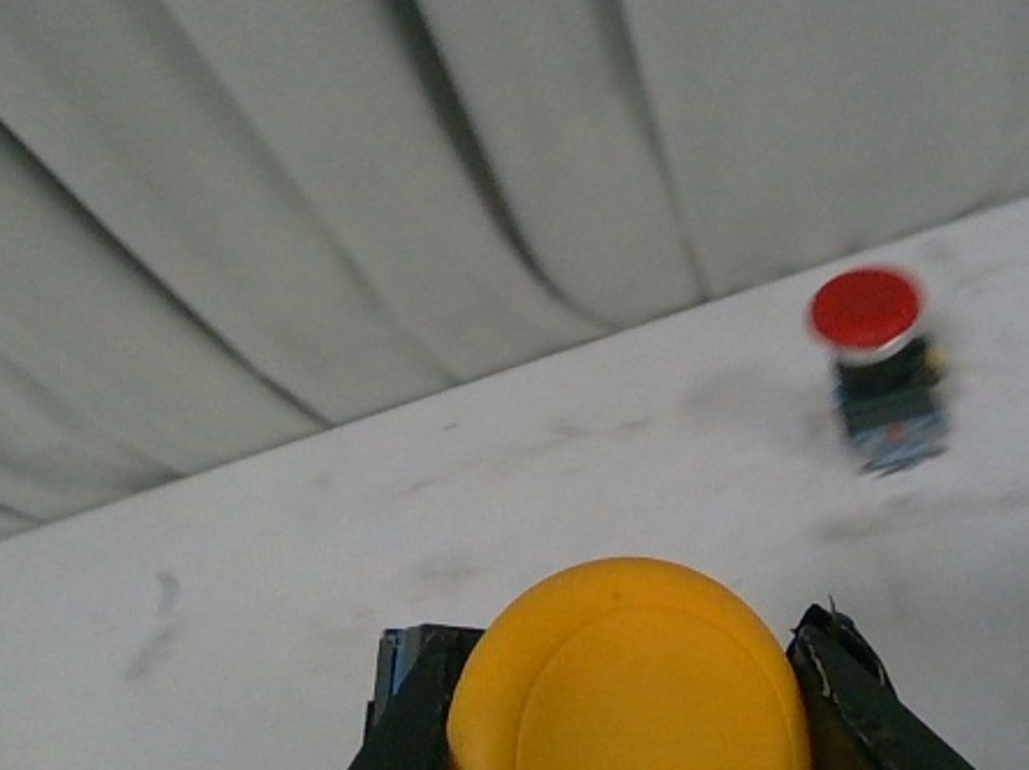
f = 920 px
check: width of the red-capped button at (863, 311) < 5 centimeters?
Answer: Yep
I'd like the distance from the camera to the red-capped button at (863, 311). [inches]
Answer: 12.4 inches
